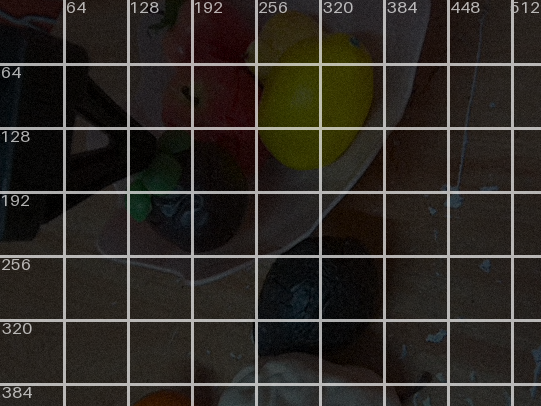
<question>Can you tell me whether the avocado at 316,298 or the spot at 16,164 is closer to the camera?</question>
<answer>The spot at 16,164</answer>
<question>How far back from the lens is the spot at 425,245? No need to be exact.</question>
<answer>275 mm</answer>
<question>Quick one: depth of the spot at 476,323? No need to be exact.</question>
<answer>238 mm</answer>
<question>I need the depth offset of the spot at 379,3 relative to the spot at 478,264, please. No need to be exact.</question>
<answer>67 mm</answer>
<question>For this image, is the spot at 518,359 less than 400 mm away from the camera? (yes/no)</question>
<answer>Yes</answer>
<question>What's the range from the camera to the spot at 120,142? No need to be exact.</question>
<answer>265 mm</answer>
